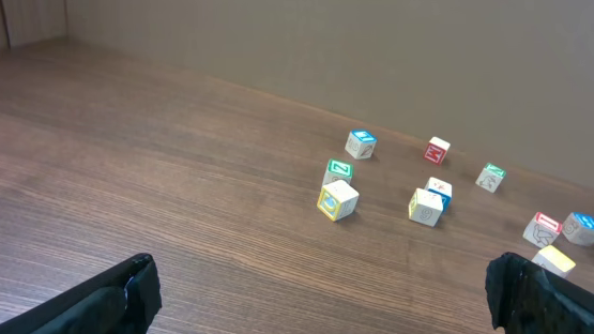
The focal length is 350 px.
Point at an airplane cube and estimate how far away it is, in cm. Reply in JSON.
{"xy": [541, 232], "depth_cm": 43.0}
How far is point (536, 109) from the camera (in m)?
0.582
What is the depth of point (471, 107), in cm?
59.5
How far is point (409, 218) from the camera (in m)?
0.415
